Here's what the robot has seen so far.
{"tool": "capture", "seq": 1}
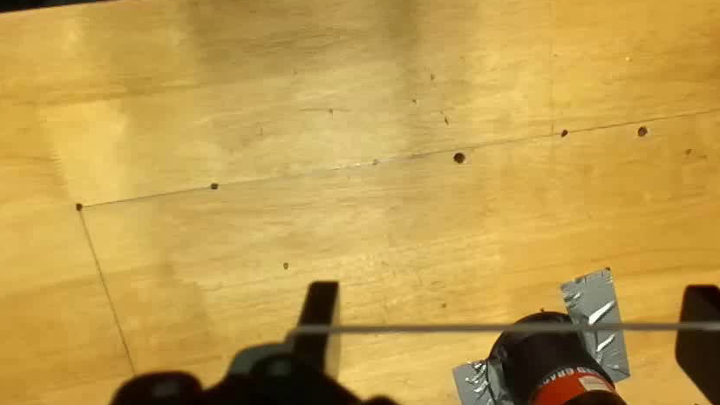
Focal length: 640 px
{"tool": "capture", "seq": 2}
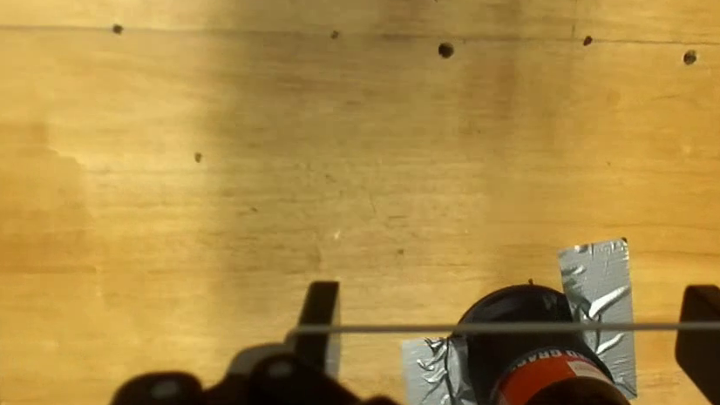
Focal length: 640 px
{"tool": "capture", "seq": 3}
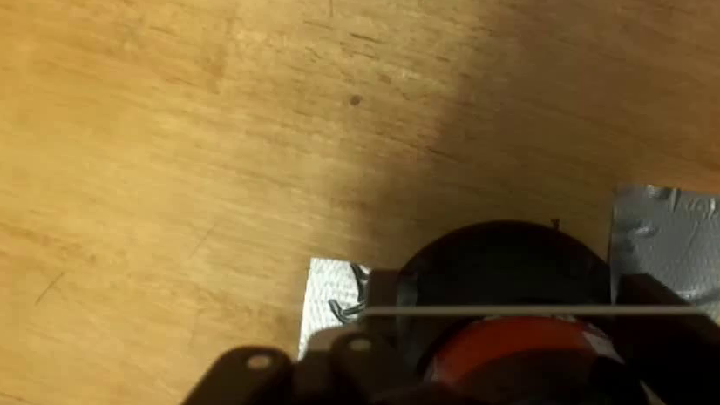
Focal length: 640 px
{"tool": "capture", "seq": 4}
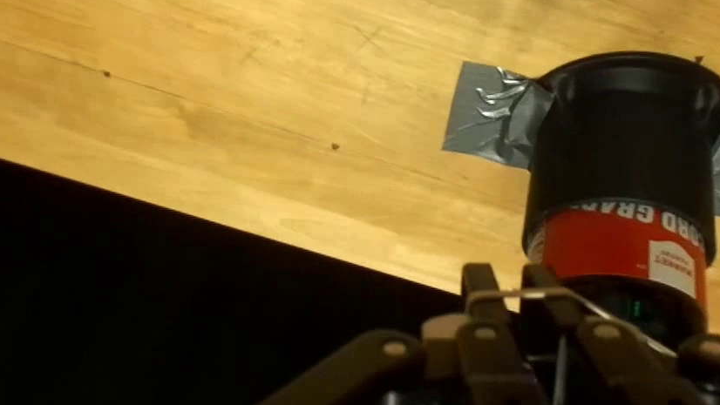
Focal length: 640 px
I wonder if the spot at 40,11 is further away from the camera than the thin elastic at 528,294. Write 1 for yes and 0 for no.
1

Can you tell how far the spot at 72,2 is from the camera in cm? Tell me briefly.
Somewhere near 32.7 cm.

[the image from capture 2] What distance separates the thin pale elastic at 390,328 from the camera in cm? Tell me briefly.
That's 43.5 cm.

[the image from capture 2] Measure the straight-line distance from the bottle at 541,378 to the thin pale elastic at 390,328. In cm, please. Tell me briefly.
Roughly 11.8 cm in a straight line.

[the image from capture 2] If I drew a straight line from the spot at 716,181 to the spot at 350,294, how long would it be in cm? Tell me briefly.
About 26.0 cm.

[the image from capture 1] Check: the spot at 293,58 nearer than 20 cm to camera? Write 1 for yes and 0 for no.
0

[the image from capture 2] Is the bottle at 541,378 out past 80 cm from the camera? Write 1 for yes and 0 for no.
0

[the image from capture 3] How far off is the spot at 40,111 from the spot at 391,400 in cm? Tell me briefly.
About 22.2 cm, straight-line.

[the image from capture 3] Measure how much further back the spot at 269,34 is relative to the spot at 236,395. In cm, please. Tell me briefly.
14.6 cm.

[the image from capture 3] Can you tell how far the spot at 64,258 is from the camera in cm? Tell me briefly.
Estimated at 27.0 cm.

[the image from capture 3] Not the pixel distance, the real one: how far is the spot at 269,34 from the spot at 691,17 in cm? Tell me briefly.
Just about 16.1 cm.

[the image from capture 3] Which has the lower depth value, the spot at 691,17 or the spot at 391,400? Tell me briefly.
The nearer one is the spot at 391,400.

